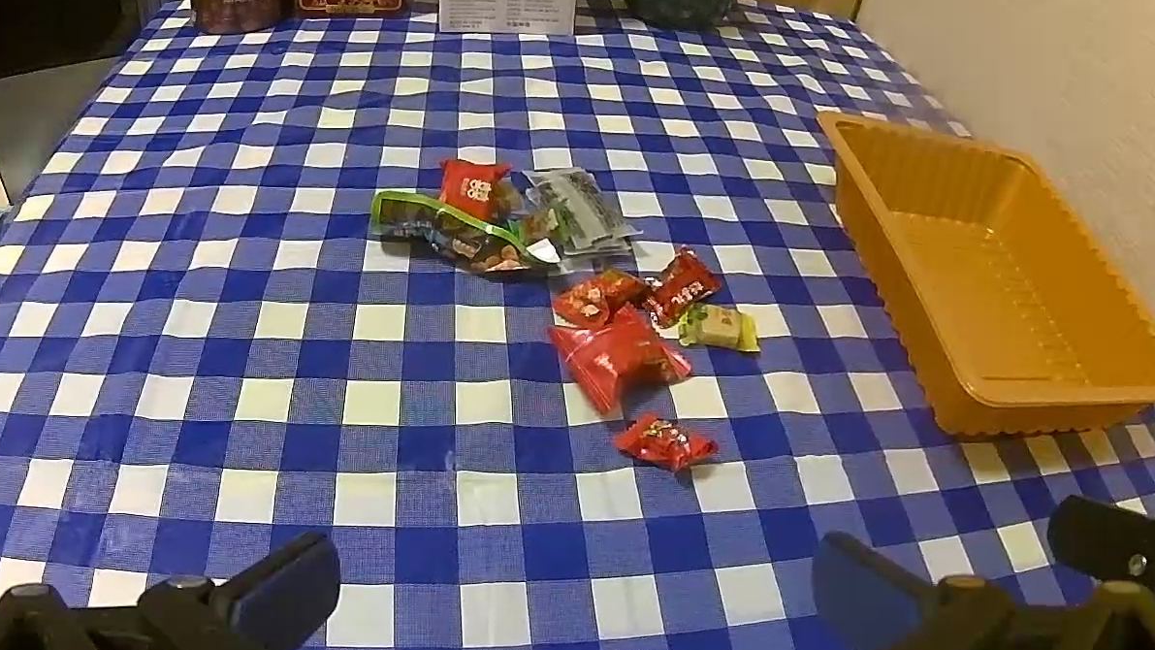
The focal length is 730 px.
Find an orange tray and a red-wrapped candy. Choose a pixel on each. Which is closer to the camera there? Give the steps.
Orange tray: at (1019, 329), depth ≈ 45.6 cm
Red-wrapped candy: at (653, 438), depth ≈ 34.2 cm
Depths: 34.2 < 45.6
Answer: red-wrapped candy
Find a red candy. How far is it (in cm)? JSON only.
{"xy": [625, 350], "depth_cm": 35.4}
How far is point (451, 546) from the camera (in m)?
0.305
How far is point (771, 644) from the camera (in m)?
0.287
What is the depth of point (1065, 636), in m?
0.070
